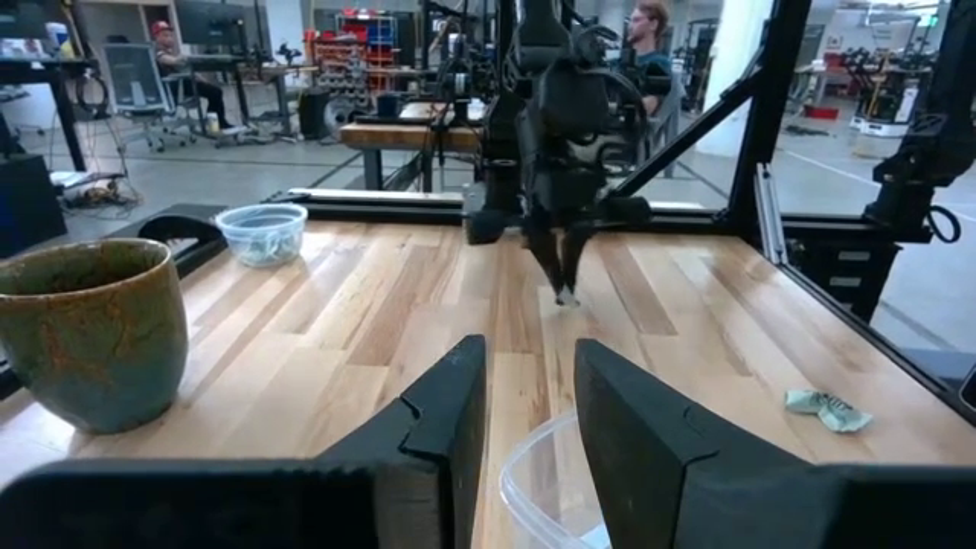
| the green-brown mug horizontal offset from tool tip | Left by 24.3cm |
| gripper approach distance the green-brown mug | 16.3cm |
